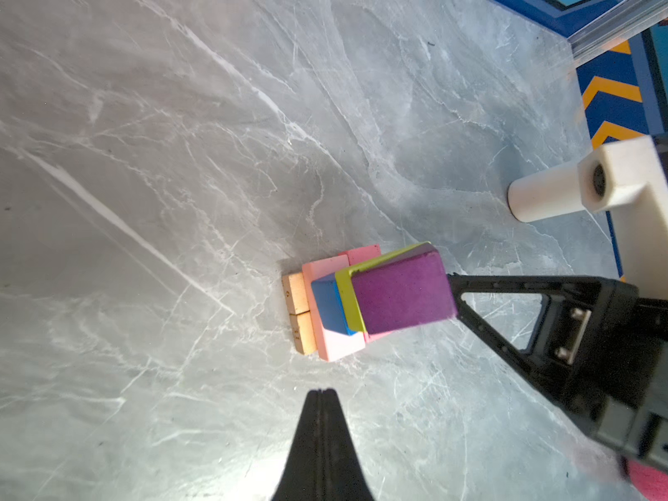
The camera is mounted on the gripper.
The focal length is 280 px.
Tell me how far into the scene the purple peaked block at [402, 295] sits, measured from the camera.
0.13 meters.
Depth order question: does the point at [178, 373] come after the point at [420, 455] going away from the camera?
Nope.
What's the distance from my viewpoint to the dark-blue cube at [329, 303]?
0.16 meters.
If you stretched a string from the purple peaked block at [402, 295] straight to the dark-blue cube at [329, 303], how long would it be?
0.05 meters.
Depth estimate for the point at [308, 82], please.
0.23 meters.
the depth at the point at [163, 351]?
0.16 meters.
